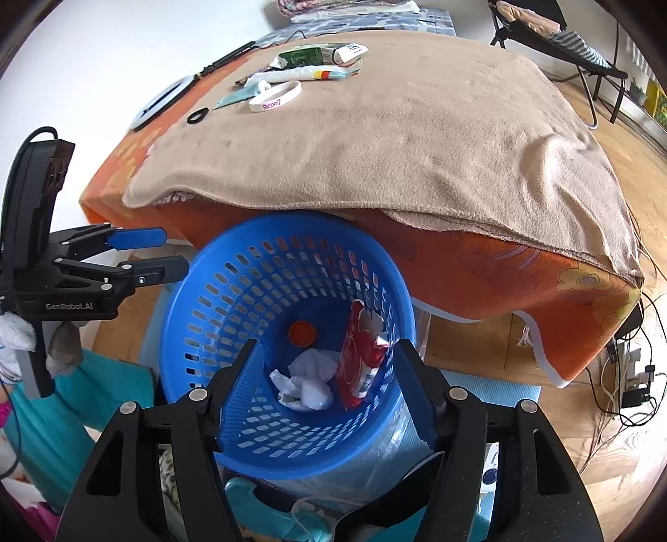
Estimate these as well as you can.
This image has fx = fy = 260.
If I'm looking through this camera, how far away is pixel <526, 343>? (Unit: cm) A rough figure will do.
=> That's 31 centimetres.
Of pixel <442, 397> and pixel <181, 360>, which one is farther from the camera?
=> Pixel <181, 360> lies farther out.
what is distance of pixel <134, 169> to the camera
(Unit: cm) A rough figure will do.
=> Depth: 33 centimetres.
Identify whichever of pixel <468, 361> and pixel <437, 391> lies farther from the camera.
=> It would be pixel <468, 361>.
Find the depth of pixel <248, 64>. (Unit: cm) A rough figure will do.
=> The camera is 40 centimetres from pixel <248, 64>.
